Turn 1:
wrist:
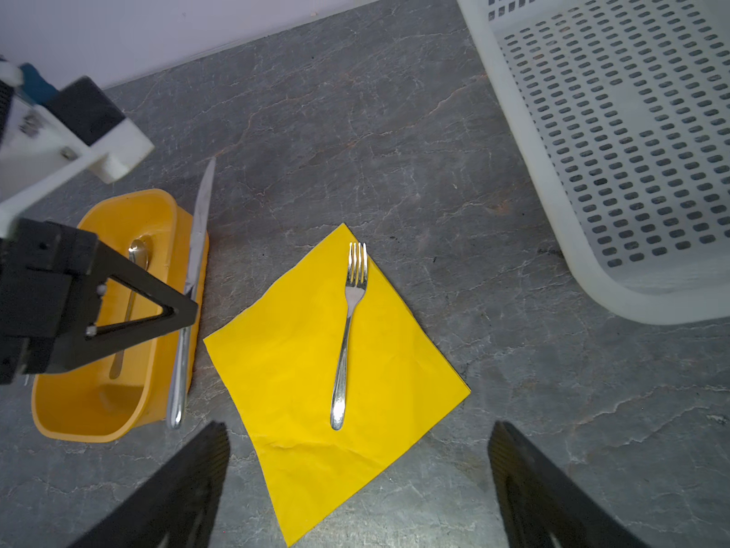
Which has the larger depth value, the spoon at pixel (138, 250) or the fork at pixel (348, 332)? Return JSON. {"answer": "spoon"}
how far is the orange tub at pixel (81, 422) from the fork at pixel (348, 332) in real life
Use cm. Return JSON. {"answer_cm": 31.4}
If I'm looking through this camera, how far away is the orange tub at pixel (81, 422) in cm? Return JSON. {"answer_cm": 33.5}
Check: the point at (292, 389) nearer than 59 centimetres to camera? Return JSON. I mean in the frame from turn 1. {"answer": true}
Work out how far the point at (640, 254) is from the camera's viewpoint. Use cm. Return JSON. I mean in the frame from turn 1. {"answer_cm": 25.1}
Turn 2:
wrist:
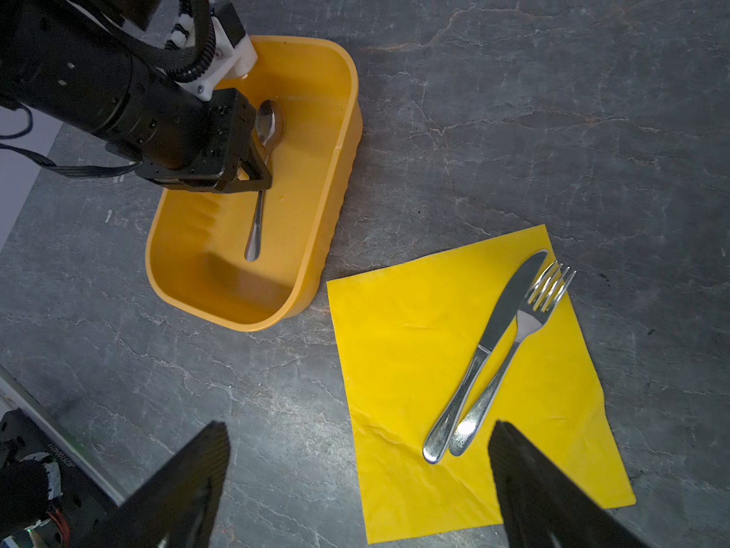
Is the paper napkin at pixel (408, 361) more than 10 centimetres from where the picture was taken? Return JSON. {"answer": true}
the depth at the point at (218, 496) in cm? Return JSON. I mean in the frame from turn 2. {"answer_cm": 9.3}
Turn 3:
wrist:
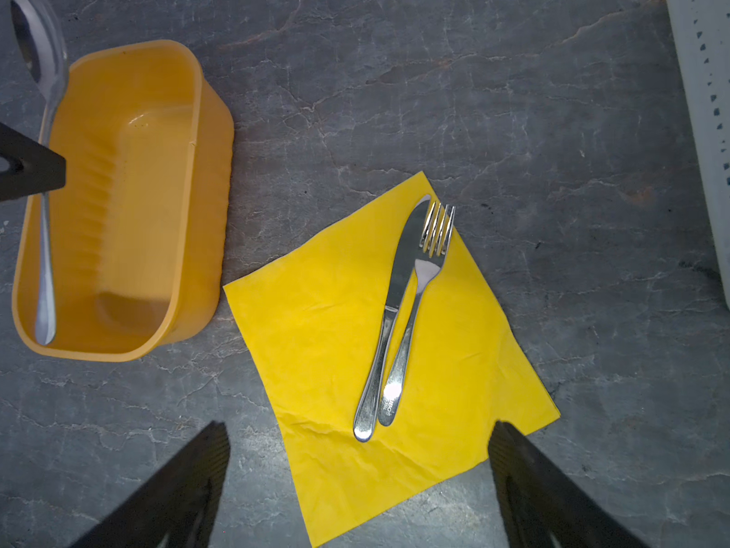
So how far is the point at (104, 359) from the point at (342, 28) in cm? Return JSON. {"answer_cm": 33.5}
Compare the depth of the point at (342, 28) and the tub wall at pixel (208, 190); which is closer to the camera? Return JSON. {"answer": "tub wall at pixel (208, 190)"}
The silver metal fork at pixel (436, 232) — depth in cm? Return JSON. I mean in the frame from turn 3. {"answer_cm": 25.0}
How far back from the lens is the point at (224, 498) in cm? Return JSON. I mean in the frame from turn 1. {"answer_cm": 30.3}
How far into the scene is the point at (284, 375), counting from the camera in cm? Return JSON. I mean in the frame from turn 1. {"answer_cm": 31.2}
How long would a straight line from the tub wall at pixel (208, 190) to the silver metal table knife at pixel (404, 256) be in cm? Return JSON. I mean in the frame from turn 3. {"answer_cm": 17.1}
